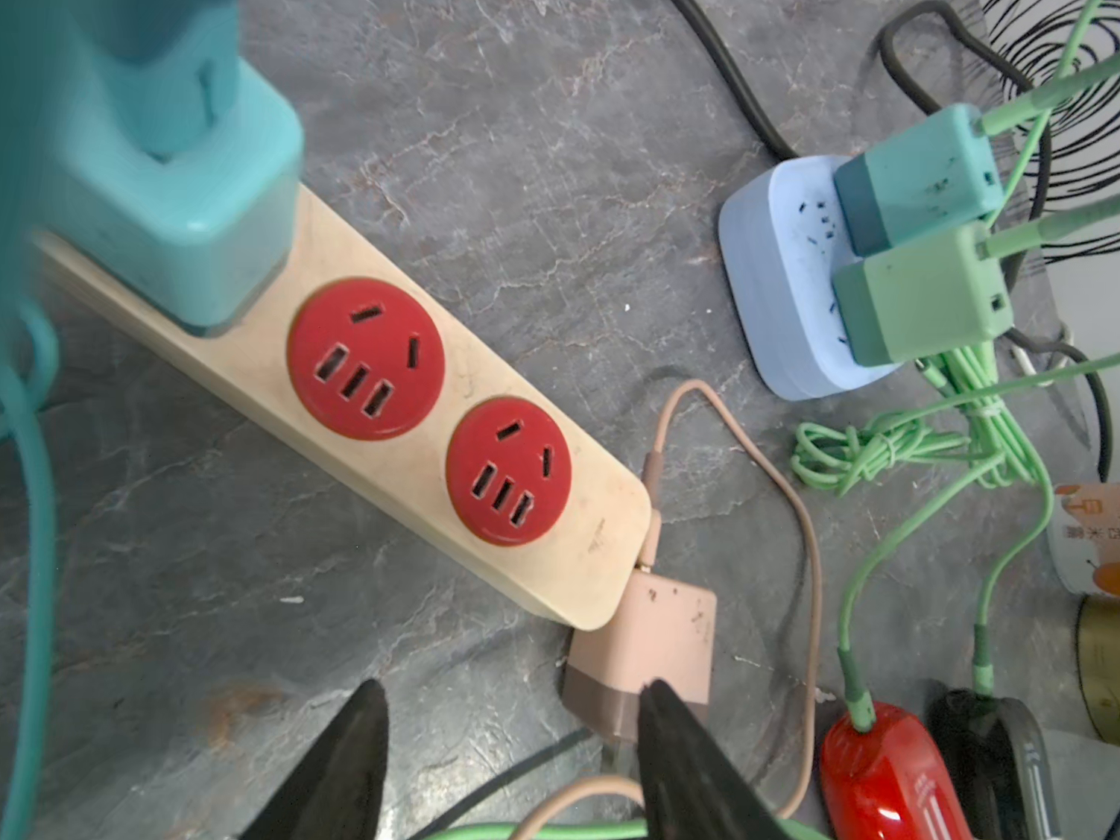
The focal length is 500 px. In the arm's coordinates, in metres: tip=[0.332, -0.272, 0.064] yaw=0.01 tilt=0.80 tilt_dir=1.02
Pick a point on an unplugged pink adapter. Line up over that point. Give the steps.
Unplugged pink adapter: pixel (644, 641)
Spot straight below the gripper: (420, 633)
Error right in the picture ≈ 0.060 m
Error up in the picture ≈ -0.003 m
Picture right, in the arm's axes = (cos(yaw), sin(yaw)) = (cos(0.01), sin(0.01)) = (1.000, 0.010)
Picture up, in the arm's axes = (-sin(yaw), cos(yaw)) = (-0.010, 1.000)
Move = error right * picture right + error up * picture up = 0.060 * (1.000, 0.010) + (-0.003) * (-0.010, 1.000) = (0.060, -0.002) m
Goal = tip + move = (0.332, -0.272) + (0.060, -0.002) = (0.392, -0.274) m
Length of the move = sqrt(0.060^2 + (-0.002)^2) = 0.060 m
Already lined up (within 0.02 m)? 0.060 >= 0.02, so no
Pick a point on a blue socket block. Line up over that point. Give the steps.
Blue socket block: pixel (780, 285)
Spot straight below the gripper: (420, 633)
Error right in the picture ≈ 0.141 m
Error up in the picture ≈ 0.119 m
Picture right, in the arm's axes = (cos(yaw), sin(yaw)) = (cos(0.01), sin(0.01)) = (1.000, 0.010)
Picture up, in the arm's axes = (-sin(yaw), cos(yaw)) = (-0.010, 1.000)
Move = error right * picture right + error up * picture up = 0.141 * (1.000, 0.010) + 0.119 * (-0.010, 1.000) = (0.140, 0.120) m
Goal = tip + move = (0.332, -0.272) + (0.140, 0.120) = (0.472, -0.152) m
Length of the move = sqrt(0.140^2 + 0.120^2) = 0.184 m
Already lined up (within 0.02 m)? 0.184 >= 0.02, so no
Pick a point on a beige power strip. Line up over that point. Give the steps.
Beige power strip: pixel (270, 362)
Spot straight below the gripper: (420, 633)
Error right in the picture ≈ -0.045 m
Error up in the picture ≈ 0.063 m
Picture right, in the arm's axes = (cos(yaw), sin(yaw)) = (cos(0.01), sin(0.01)) = (1.000, 0.010)
Picture up, in the arm's axes = (-sin(yaw), cos(yaw)) = (-0.010, 1.000)
Move = error right * picture right + error up * picture up = -0.045 * (1.000, 0.010) + 0.063 * (-0.010, 1.000) = (-0.046, 0.063) m
Goal = tip + move = (0.332, -0.272) + (-0.046, 0.063) = (0.286, -0.209) m
Length of the move = sqrt((-0.046)^2 + 0.063^2) = 0.078 m
Already lined up (within 0.02 m)? 0.078 >= 0.02, so no
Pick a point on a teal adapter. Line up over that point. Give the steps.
Teal adapter: pixel (177, 216)
Spot straight below the gripper: (420, 633)
Error right in the picture ≈ -0.058 m
Error up in the picture ≈ 0.067 m
Picture right, in the arm's axes = (cos(yaw), sin(yaw)) = (cos(0.01), sin(0.01)) = (1.000, 0.010)
Picture up, in the arm's axes = (-sin(yaw), cos(yaw)) = (-0.010, 1.000)
Move = error right * picture right + error up * picture up = -0.058 * (1.000, 0.010) + 0.067 * (-0.010, 1.000) = (-0.059, 0.066) m
Goal = tip + move = (0.332, -0.272) + (-0.059, 0.066) = (0.273, -0.206) m
Length of the move = sqrt((-0.059)^2 + 0.066^2) = 0.089 m
Already lined up (within 0.02 m)? 0.089 >= 0.02, so no
